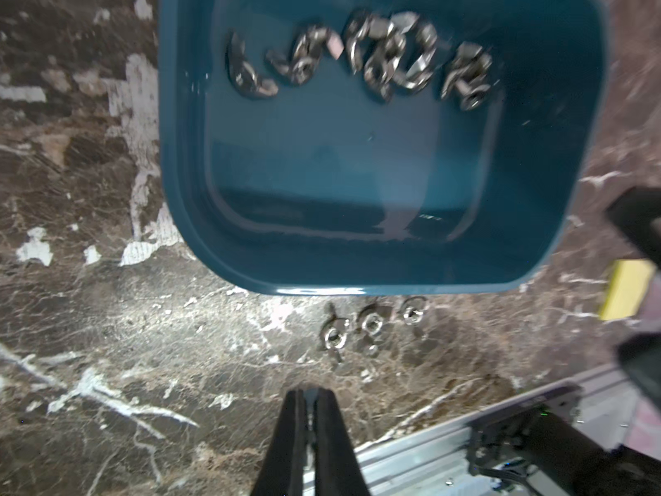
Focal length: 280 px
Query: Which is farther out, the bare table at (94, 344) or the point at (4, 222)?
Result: bare table at (94, 344)
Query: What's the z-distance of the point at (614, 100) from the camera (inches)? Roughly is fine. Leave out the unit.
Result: 12
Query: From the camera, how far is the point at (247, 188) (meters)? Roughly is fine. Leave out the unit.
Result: 0.16
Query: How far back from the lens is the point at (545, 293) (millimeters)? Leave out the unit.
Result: 331
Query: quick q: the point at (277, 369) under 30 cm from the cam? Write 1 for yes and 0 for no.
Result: 1
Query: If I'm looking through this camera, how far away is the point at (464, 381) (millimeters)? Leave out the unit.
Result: 309
